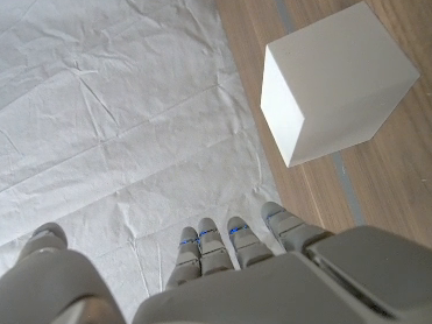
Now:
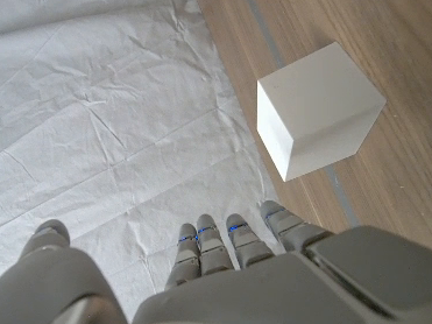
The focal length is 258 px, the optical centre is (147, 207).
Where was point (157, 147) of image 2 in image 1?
[151, 124]
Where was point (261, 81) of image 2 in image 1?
[270, 45]
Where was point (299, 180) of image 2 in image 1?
[301, 167]
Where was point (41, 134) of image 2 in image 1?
[27, 104]
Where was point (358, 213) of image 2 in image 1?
[364, 207]
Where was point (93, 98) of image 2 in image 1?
[84, 67]
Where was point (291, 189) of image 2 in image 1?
[291, 177]
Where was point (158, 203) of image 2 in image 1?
[150, 184]
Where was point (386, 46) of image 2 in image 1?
[430, 2]
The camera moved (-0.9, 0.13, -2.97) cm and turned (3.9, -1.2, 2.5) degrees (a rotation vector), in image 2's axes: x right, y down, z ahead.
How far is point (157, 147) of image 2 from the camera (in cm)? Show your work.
Match in image 1: (151, 124)
Lens distortion: small, but non-square pixels can throw off triangulation
Depth by eye ≈ 64.0 cm
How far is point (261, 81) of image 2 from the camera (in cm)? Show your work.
Match in image 1: (270, 45)
Lens distortion: small, but non-square pixels can throw off triangulation
Depth by eye ≈ 21.9 cm
